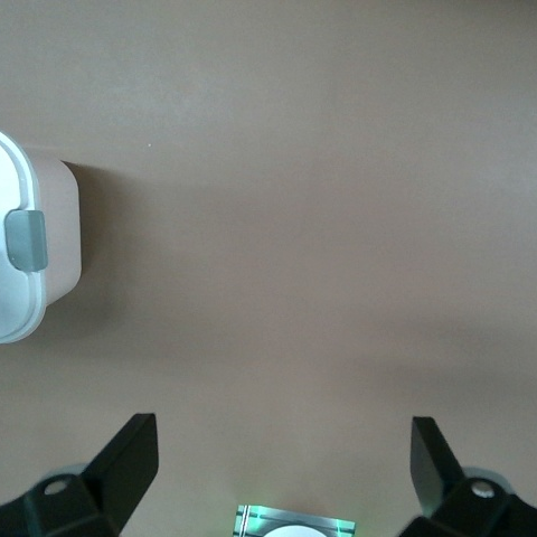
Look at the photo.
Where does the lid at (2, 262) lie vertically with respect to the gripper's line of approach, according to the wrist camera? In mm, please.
34 up
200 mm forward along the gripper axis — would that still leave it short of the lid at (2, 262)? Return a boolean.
true
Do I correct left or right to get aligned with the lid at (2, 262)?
left
